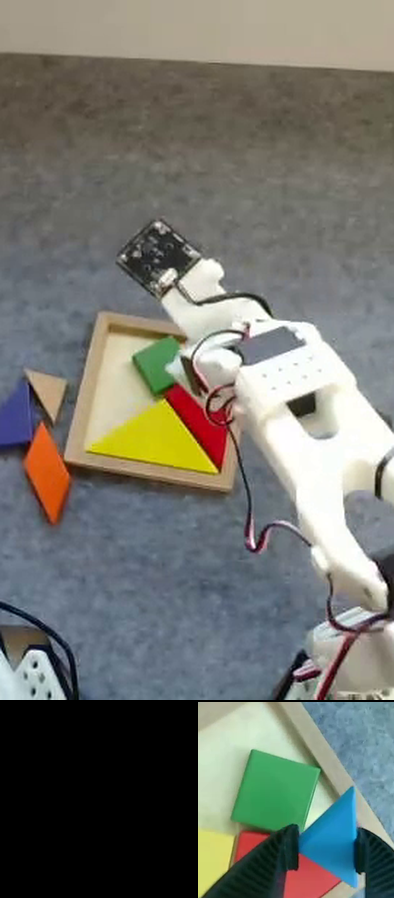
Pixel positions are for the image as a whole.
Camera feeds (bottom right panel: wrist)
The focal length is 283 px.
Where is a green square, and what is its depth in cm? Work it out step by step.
Pixel: (277, 791)
Edges: (265, 830), (286, 759)
Span in the image = sqrt((286 - 265)^2 + (830 - 759)^2) = 74 px
Real span: about 3.6 cm
Distance = focal length * real span / span in the image = 283 * 3.6 / 74 = 13.8 cm
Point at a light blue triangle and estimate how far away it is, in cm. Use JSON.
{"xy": [333, 832], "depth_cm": 11.1}
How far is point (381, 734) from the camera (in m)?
0.160
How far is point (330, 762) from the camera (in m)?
0.145
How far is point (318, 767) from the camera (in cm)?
14.8
